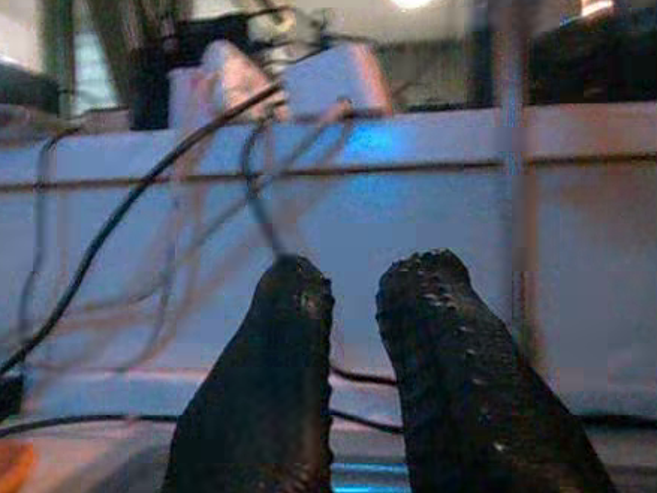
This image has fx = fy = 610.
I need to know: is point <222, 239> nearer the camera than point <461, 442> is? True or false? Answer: False.
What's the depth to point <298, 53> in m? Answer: 0.483 metres.
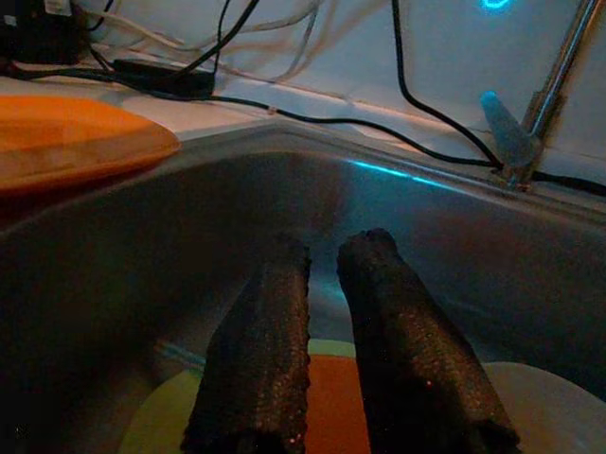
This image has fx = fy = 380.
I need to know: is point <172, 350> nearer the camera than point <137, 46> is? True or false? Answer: True.
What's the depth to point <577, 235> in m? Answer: 0.319 metres.
